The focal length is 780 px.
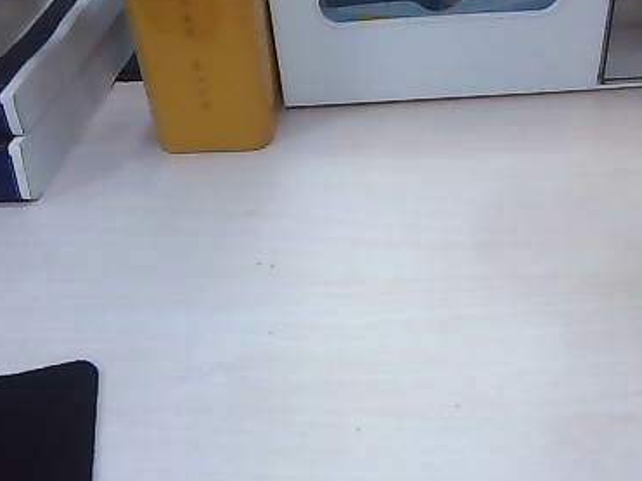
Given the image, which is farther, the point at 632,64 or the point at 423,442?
the point at 632,64

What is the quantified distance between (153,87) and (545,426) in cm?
24.8

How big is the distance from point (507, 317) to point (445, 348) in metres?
0.029

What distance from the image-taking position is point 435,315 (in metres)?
0.298

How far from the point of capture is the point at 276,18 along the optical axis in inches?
15.98

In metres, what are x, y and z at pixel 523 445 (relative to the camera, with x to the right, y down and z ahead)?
(0.064, 0.065, 0.245)

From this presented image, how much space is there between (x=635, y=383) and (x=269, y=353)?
129mm

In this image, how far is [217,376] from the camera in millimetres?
282

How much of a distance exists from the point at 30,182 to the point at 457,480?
0.249m

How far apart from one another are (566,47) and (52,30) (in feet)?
0.886

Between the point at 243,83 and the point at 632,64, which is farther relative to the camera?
the point at 632,64

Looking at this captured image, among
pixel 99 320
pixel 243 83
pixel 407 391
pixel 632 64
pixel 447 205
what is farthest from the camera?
pixel 632 64

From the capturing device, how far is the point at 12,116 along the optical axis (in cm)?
37.2

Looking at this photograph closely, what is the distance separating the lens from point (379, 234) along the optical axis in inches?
13.44

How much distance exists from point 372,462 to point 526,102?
252 mm

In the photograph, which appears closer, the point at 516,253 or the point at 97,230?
the point at 516,253

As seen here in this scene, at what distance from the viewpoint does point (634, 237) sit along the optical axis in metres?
0.326

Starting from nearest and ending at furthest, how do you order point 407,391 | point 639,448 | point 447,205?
point 639,448, point 407,391, point 447,205

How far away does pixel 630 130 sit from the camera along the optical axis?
0.396 meters

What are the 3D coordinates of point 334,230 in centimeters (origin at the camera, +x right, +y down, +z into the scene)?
(0.6, -0.4, 34.6)

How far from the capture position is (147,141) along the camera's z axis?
1.394ft

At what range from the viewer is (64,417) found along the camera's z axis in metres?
0.270

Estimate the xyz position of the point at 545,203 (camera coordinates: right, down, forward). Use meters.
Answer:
(0.101, -0.017, 0.351)
